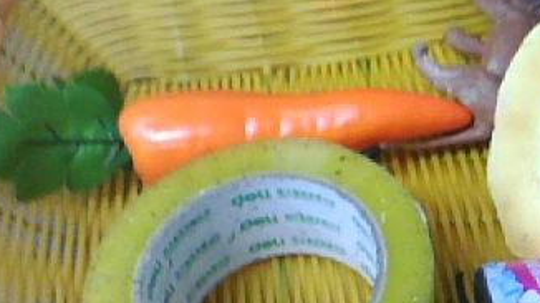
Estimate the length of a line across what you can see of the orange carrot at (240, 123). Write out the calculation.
True size: about 12.2 cm
Opposite edges: (127, 142), (426, 94)
Size in the image = sqrt((426 - 127)^2 + (142 - 94)^2) = 303 px
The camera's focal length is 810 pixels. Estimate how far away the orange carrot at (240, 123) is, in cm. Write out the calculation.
Depth = focal length * true size / size in the image = 810 * 12.2 / 303 = 32.6 cm
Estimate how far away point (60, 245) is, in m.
0.32
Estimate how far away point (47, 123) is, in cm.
32.1
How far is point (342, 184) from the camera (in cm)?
27.7
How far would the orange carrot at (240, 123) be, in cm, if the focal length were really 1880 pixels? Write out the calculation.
Depth = focal length * true size / size in the image = 1880 * 12.2 / 303 = 75.7 cm
